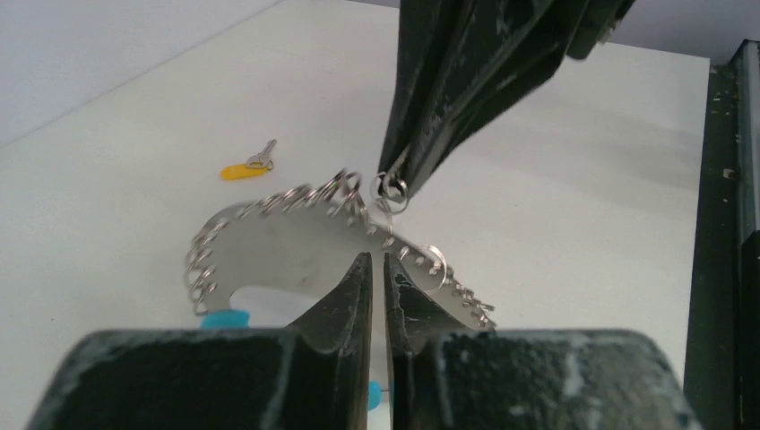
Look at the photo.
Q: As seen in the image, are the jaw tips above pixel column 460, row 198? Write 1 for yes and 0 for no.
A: 0
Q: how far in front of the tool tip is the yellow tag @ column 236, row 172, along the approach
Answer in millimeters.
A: about 204 mm
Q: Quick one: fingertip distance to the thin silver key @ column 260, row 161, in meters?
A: about 0.290 m
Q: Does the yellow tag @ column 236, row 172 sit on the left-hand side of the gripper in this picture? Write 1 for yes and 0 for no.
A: 1
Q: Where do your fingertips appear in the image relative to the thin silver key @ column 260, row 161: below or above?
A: below
